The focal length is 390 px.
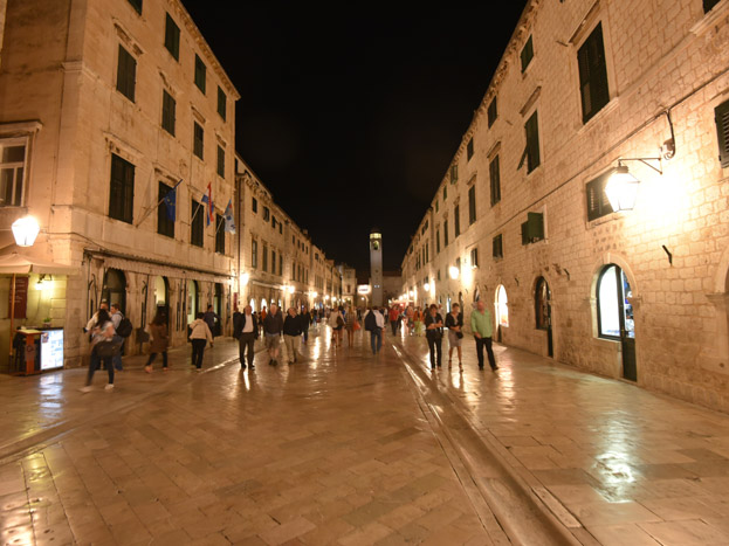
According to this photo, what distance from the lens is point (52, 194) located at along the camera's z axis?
10897 millimetres

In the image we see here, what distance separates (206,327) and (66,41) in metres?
9.33

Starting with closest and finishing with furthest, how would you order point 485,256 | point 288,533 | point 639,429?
point 288,533, point 639,429, point 485,256

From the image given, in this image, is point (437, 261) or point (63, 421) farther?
point (437, 261)

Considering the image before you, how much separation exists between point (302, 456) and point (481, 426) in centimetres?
253

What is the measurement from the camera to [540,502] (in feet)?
10.9

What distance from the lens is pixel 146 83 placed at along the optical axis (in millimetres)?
14324

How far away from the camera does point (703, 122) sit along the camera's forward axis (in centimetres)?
608

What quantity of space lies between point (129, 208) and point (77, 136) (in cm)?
278

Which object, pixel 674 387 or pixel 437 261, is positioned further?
pixel 437 261

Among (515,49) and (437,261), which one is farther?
(437,261)

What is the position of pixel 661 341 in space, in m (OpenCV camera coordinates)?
(5.38, 1.25, 7.14)

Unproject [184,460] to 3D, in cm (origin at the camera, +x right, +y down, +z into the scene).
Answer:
(-204, 212, 443)

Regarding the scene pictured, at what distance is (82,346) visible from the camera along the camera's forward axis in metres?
11.0

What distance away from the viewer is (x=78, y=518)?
3.21m

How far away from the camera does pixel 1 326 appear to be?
10.9 meters

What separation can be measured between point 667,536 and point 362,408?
4.38 metres

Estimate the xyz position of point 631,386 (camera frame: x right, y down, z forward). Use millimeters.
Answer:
(5303, 2261, 7829)

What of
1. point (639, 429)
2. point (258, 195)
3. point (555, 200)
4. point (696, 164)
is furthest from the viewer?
point (258, 195)

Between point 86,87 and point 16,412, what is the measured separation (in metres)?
9.40

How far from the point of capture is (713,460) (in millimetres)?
4110

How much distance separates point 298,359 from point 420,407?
688cm

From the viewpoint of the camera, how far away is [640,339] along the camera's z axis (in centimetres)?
769
